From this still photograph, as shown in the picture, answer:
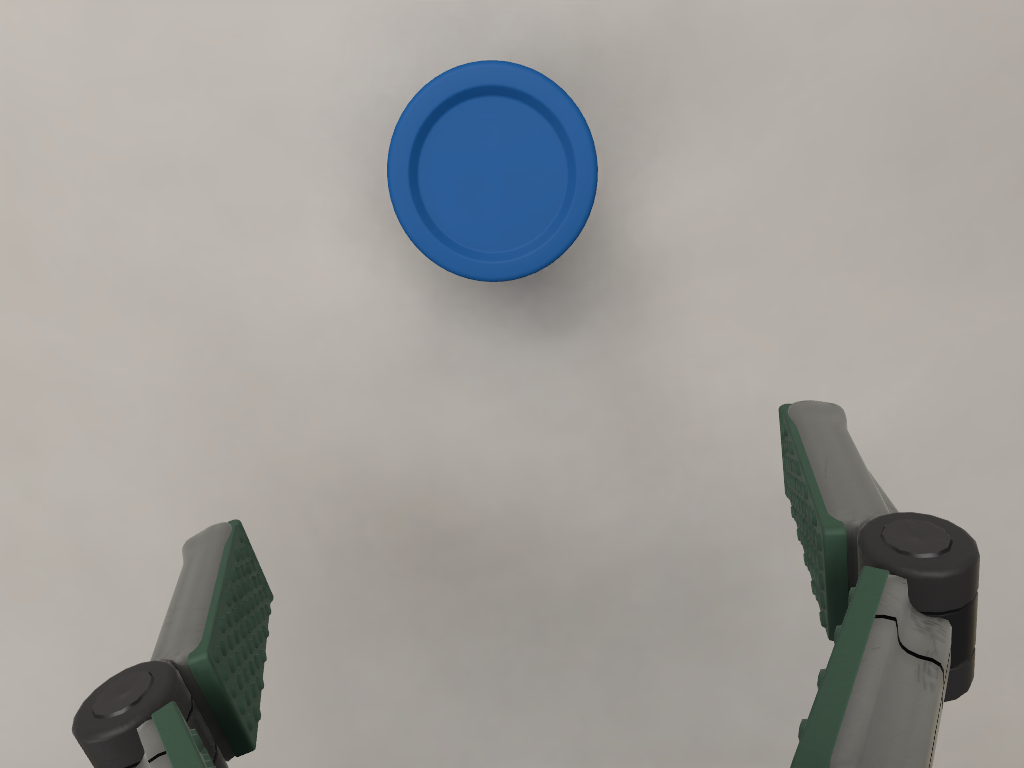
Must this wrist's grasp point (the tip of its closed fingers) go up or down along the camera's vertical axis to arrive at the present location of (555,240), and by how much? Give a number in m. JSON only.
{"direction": "up", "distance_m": 0.064}

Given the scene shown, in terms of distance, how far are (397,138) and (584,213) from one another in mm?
45

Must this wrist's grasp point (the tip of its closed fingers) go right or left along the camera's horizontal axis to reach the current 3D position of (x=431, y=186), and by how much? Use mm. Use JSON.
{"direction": "left", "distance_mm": 19}

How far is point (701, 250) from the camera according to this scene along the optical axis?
0.21 meters

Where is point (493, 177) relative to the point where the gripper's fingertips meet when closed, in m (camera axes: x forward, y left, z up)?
(-0.008, 0.005, 0.078)

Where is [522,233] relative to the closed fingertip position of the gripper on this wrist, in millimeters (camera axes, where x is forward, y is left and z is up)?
(-4, -2, 66)

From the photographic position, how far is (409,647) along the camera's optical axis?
26.8cm

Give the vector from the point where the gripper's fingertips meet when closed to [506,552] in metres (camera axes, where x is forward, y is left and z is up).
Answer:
(0.097, 0.003, -0.036)

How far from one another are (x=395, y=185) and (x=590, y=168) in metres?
0.04

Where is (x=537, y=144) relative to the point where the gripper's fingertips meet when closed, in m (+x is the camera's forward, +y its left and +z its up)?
(-0.011, -0.005, 0.085)

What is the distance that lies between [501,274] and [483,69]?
4.4 centimetres

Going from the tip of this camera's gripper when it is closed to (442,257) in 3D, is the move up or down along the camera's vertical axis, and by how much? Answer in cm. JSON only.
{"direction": "up", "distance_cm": 6.0}

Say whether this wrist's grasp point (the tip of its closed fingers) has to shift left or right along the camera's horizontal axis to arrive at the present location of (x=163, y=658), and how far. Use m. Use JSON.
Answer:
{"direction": "left", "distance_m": 0.062}

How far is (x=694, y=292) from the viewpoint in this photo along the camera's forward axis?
0.22m

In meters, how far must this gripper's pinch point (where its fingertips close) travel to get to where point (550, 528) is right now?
0.10

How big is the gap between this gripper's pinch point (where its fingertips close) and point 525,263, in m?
0.06

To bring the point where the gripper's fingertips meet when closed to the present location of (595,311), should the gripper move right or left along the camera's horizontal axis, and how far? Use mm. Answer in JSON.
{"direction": "right", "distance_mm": 28}

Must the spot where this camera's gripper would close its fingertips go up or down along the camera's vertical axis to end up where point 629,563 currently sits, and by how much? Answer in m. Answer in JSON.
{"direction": "down", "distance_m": 0.042}

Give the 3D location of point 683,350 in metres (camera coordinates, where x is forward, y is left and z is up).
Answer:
(0.225, -0.060, 0.012)

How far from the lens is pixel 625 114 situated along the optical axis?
7.76 inches
